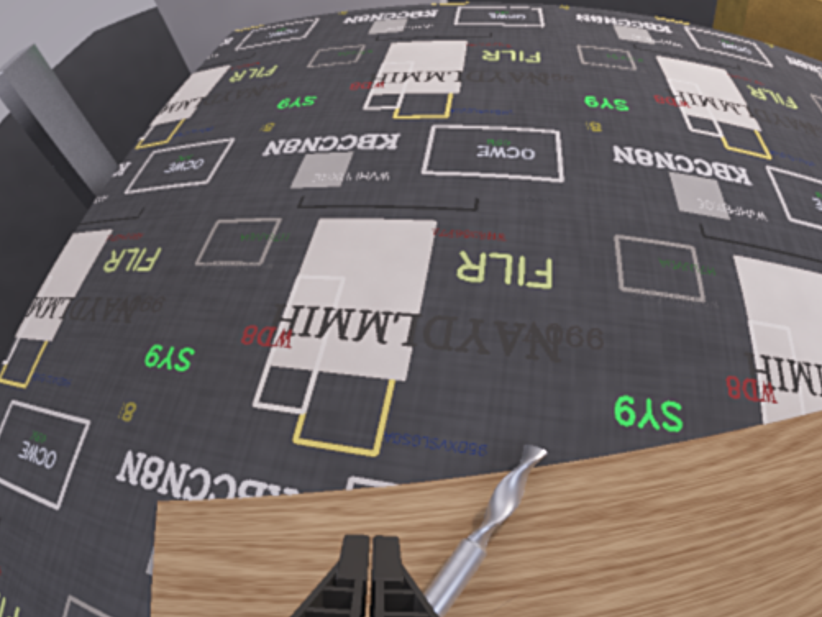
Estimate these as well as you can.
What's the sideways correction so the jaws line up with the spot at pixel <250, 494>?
left 59 mm
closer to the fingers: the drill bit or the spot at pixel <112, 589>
the drill bit
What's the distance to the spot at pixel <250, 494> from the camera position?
approx. 225 mm
